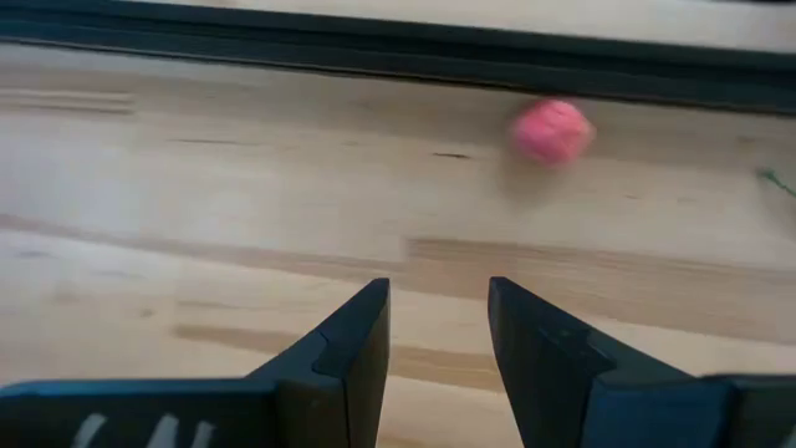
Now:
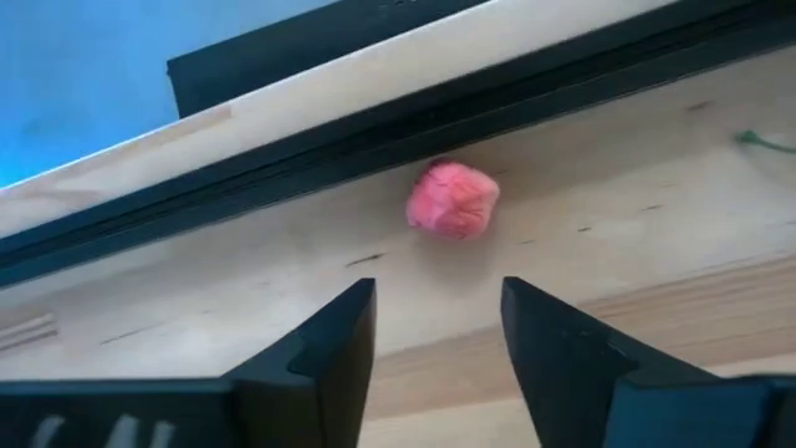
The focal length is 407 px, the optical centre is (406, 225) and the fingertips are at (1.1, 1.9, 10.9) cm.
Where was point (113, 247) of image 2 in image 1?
[223, 55]
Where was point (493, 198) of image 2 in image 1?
[587, 142]
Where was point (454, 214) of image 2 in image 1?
[557, 140]
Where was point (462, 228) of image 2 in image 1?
[555, 154]
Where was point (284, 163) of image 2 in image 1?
[435, 46]
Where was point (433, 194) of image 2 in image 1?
[549, 117]
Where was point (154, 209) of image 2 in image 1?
[283, 35]
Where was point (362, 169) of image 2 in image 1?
[495, 76]
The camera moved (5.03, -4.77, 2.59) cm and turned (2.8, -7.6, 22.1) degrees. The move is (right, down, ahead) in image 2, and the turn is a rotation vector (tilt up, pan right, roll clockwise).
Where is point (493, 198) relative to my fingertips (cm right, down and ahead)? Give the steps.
Match in image 1: (587, 142)
Lens distortion: small
Without the rotation = (587, 142) rotated by (-2.8, 7.6, -22.1) degrees = (607, 82)
Disparity in y = 82 - 198 = -116 px
Pixels from centre = 82 - 225 = -143 px
Depth = (focal length * move down - pixels from centre * move ahead) / disparity = (407 * (-4.77) - (-143) * 2.59) / (-116) = (-1941.39 - (-370.37)) / (-116) = -1571.02 / (-116) = 13.5 cm
Right of the camera = (x - centre x) * depth / focal length = (493 - 406) * 13.5 / 407 = 2.9 cm
Down from the camera = (y - centre y) * depth / focal length = (198 - 225) * 13.5 / 407 = -0.9 cm
Offset = (right, down, depth) - fingertips = (2.9, -0.9, 13.5) - (1.1, 1.9, 10.9) = (1.8, -2.8, 2.6) cm
Is that point where the fingertips would close? no
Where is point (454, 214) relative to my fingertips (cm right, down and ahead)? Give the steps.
Match in image 1: (557, 140)
Lens distortion: small
Without the rotation = (557, 140) rotated by (-2.8, 7.6, -22.1) degrees = (576, 93)
Disparity in x = 576 - 454 = 122 px
Pixels from centre = 576 - 406 = 170 px
Depth = (focal length * move right - pixels from centre * move ahead) / disparity = (407 * 5.03 - 170 * 2.59) / 122 = (2047.21 - 440.3) / 122 = 1606.91 / 122 = 13.2 cm
Right of the camera = (x - centre x) * depth / focal length = (454 - 406) * 13.2 / 407 = 1.6 cm
Down from the camera = (y - centre y) * depth / focal length = (214 - 225) * 13.2 / 407 = -0.4 cm
Offset = (right, down, depth) - fingertips = (1.6, -0.4, 13.2) - (1.1, 1.9, 10.9) = (0.5, -2.3, 2.3) cm
Is that point where the fingertips would close? no
